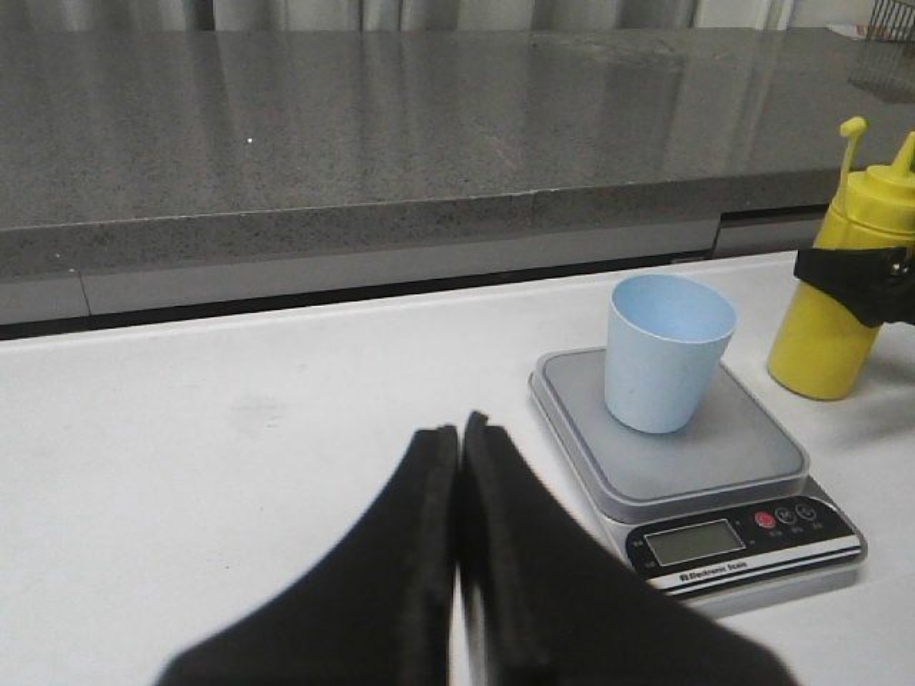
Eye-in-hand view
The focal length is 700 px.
(1) Would the cup seen at x=672, y=325 make it through a 2 in-wide passage? Answer yes or no.
Solution: No.
(2) In the real world, how long is the cup seen at x=672, y=325, in inches? Number only.
Solution: 4.0
